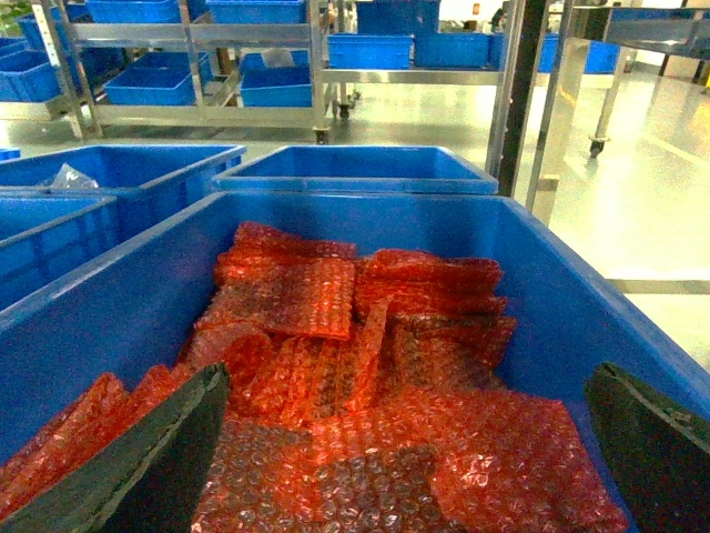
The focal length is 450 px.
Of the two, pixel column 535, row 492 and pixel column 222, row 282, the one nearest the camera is pixel column 535, row 492.
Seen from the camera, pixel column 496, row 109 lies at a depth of 77.3 centimetres.
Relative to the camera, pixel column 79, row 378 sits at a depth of 27.4 centimetres.
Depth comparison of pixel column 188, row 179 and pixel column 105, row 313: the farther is pixel column 188, row 179.
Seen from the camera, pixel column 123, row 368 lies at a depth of 31.9 centimetres.
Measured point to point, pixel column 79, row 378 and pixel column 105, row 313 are 4.7 centimetres apart.
